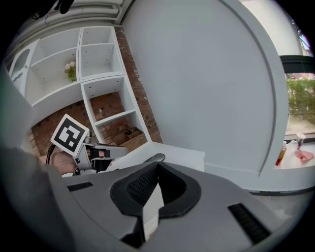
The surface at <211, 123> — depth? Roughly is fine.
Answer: 18 inches
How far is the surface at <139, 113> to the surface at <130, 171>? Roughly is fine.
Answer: 17 inches
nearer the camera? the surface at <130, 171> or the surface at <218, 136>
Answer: the surface at <130, 171>
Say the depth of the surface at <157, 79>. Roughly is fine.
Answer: 26 inches
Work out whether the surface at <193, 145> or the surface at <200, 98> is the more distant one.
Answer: the surface at <193, 145>
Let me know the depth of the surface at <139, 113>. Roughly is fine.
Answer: 19 inches
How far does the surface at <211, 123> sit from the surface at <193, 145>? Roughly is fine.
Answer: 11 inches
